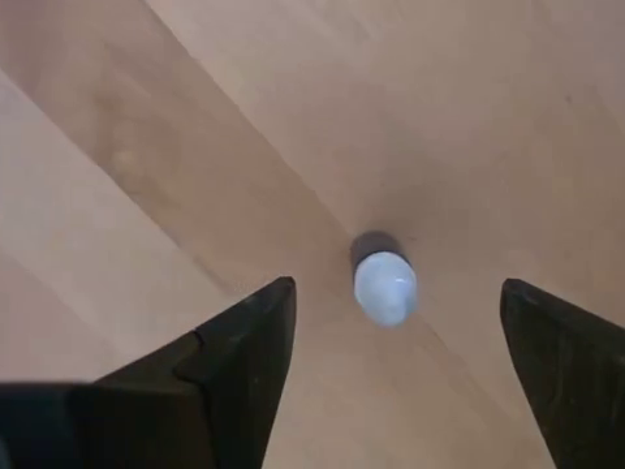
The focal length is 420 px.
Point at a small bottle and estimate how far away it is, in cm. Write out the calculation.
Location: (383, 271)
Endpoints: (354, 281), (414, 276)
Size in pixels = sqrt((414 - 354)^2 + (281 - 276)^2) = 60 px
Physical size ≈ 1.8 cm
Distance from the camera = focal length * physical size / size in pixels = 420 * 1.8 / 60 = 12.6 cm
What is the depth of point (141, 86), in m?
0.137
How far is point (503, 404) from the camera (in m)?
0.173
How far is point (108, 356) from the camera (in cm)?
16.3
